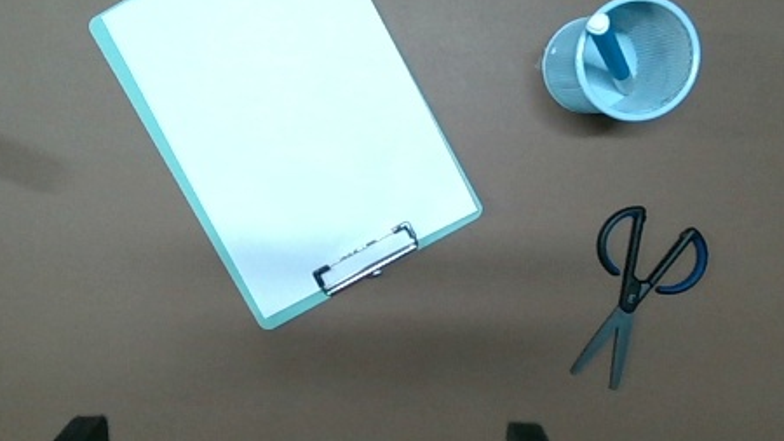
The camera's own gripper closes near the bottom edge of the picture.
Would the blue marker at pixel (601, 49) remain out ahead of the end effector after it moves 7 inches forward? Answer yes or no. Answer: yes
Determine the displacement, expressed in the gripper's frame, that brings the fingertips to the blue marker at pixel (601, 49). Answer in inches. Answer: right by 7.5 inches; up by 4.9 inches; forward by 13.3 inches
